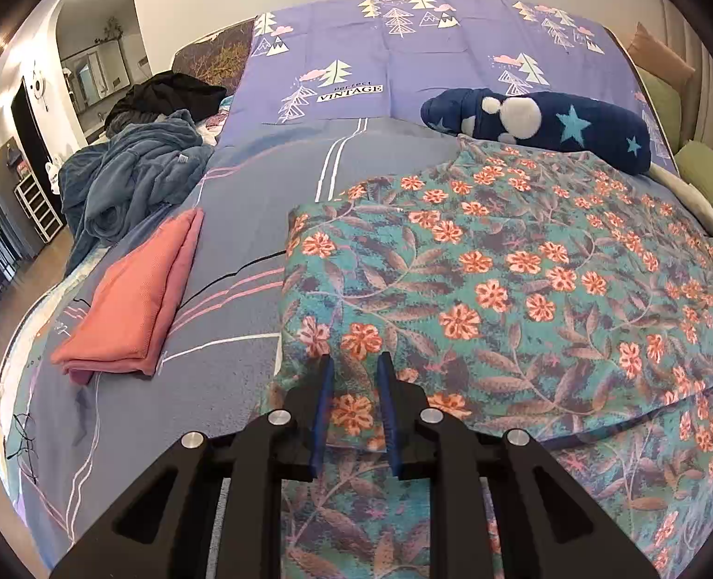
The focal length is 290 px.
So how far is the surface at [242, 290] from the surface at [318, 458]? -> A string stretched from the surface at [242, 290] to the surface at [318, 458] would measure 14.9cm.
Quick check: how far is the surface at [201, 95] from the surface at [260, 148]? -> The straight-line distance between the surface at [201, 95] and the surface at [260, 148] is 57.7cm.
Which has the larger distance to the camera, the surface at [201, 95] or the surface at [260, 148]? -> Of the surface at [201, 95] and the surface at [260, 148], the camera is farther from the surface at [201, 95].
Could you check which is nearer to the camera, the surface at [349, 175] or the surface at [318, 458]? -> Between the surface at [349, 175] and the surface at [318, 458], the one more in the foreground is the surface at [318, 458].
